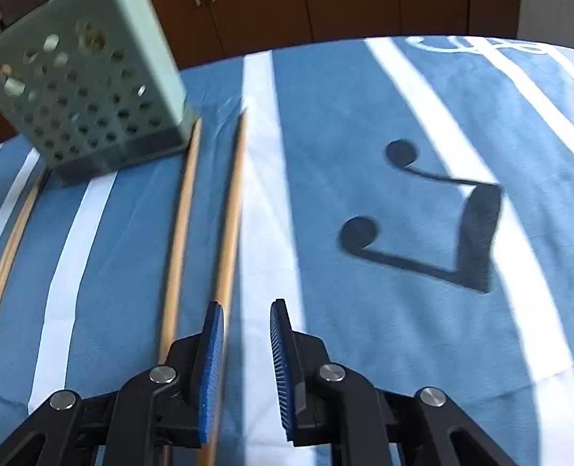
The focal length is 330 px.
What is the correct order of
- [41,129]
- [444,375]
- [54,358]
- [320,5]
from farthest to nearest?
1. [320,5]
2. [41,129]
3. [54,358]
4. [444,375]

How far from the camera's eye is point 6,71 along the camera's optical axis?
13.8 centimetres

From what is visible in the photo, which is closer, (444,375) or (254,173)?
(444,375)

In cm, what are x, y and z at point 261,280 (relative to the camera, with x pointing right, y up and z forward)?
(-1.2, -2.4, 16.3)

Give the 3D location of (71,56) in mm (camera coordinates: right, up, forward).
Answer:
(-129, 110, 150)

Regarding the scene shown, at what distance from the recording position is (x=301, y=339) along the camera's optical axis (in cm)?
9.8

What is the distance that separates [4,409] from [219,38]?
4.529 feet

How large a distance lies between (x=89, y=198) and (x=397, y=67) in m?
0.29

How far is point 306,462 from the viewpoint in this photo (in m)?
0.11

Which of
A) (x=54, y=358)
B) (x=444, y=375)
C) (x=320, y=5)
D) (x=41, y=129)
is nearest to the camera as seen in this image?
(x=444, y=375)

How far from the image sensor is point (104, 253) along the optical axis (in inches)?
7.37

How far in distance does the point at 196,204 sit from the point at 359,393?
0.16 m

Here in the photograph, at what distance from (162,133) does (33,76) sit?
0.346 ft

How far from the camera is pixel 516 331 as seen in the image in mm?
125

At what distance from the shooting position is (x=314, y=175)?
7.85 inches

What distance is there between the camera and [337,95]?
0.25 m

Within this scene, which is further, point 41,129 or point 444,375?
point 41,129

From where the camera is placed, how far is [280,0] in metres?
1.07

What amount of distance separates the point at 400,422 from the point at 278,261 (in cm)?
10.9

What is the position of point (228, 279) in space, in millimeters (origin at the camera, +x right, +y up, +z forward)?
(-29, -23, 162)

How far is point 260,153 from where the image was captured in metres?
0.22

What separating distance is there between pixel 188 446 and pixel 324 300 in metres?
0.10

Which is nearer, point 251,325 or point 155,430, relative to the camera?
point 155,430
